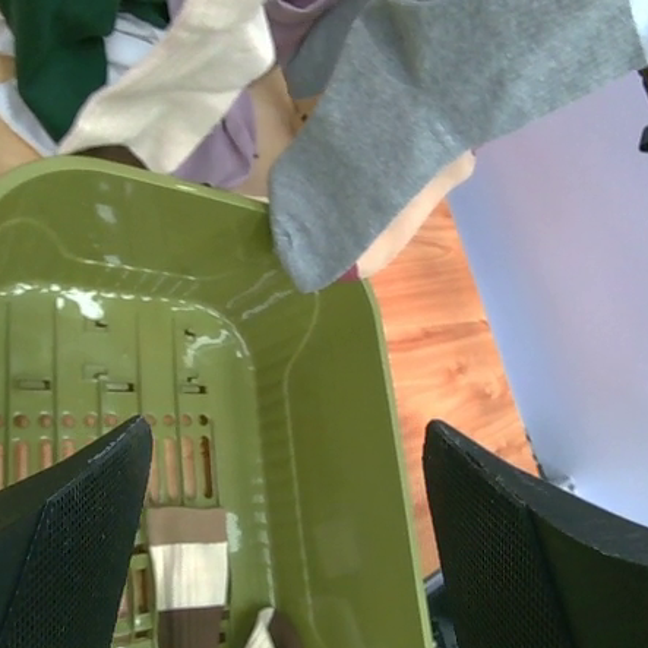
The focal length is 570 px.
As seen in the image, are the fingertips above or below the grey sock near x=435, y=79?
below
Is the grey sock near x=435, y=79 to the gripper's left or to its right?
right
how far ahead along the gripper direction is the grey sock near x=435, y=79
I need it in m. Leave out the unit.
0.198
